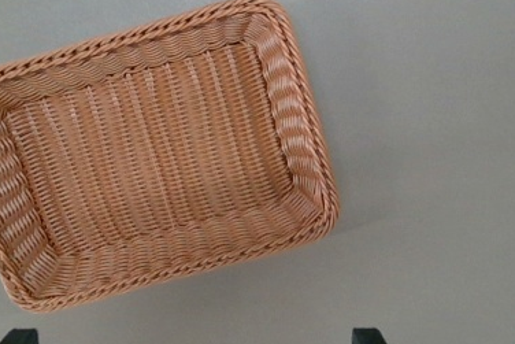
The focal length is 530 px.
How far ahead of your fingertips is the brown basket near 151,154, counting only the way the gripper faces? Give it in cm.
39.9 cm
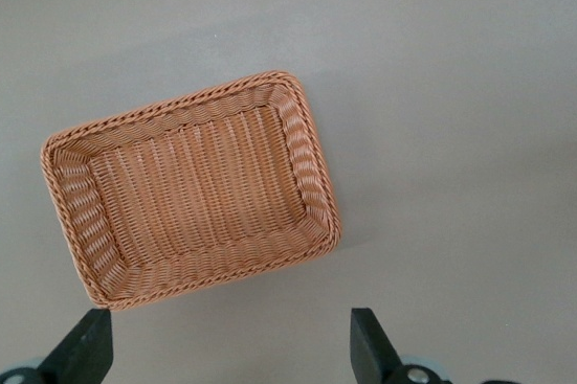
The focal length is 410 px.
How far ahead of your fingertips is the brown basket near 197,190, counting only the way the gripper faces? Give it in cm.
40.2 cm
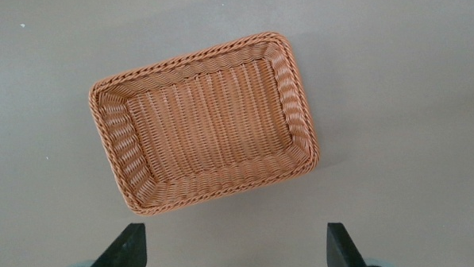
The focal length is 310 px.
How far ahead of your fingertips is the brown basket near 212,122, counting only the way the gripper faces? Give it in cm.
39.9 cm
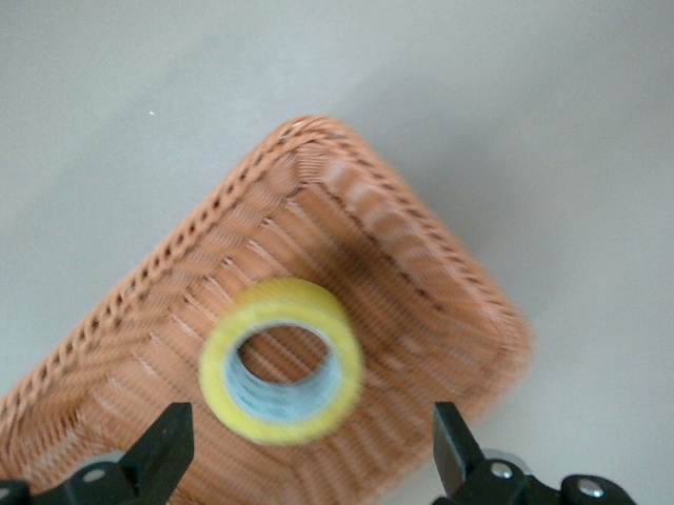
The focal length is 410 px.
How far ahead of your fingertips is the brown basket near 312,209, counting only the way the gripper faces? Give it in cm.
15.1 cm
